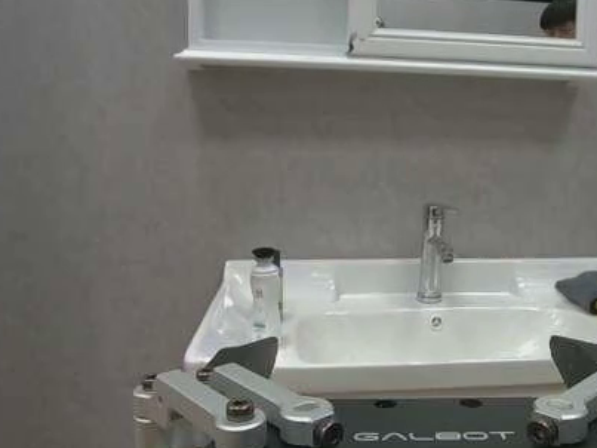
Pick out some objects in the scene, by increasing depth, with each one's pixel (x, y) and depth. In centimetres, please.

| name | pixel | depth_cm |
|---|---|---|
| clear plastic bottle | [265, 275] | 82.2 |
| chrome faucet | [437, 251] | 111.2 |

